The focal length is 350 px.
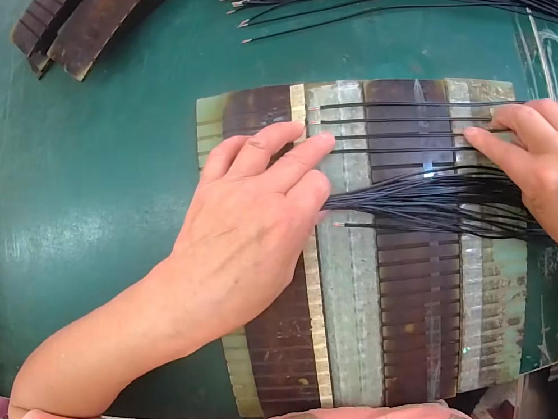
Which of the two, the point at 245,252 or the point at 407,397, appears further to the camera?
the point at 407,397

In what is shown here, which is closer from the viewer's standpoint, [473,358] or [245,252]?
[245,252]

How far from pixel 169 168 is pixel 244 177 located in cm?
10.3

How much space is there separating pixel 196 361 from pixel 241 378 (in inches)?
1.76

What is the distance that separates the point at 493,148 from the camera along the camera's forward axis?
206 mm

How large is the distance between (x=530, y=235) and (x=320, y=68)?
0.222 m

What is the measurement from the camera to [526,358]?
0.236 m

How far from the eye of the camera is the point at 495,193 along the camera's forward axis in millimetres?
234

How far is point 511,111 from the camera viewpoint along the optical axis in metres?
0.186

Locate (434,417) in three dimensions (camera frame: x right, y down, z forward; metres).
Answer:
(0.115, 0.161, 0.211)

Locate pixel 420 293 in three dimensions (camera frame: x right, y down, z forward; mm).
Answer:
(108, 64, 244)

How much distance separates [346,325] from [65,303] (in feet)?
0.911

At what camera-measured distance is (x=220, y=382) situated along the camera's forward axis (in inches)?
10.66

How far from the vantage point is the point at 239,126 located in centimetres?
25.6

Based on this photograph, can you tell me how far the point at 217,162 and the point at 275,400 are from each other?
0.197 metres

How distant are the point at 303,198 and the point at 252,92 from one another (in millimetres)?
106

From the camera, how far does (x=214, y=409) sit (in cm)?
27.4

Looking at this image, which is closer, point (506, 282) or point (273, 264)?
point (273, 264)

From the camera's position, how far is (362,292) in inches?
9.88

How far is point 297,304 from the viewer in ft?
0.833

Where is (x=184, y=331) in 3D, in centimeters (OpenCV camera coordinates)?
(-5.6, 6.8, 18.4)
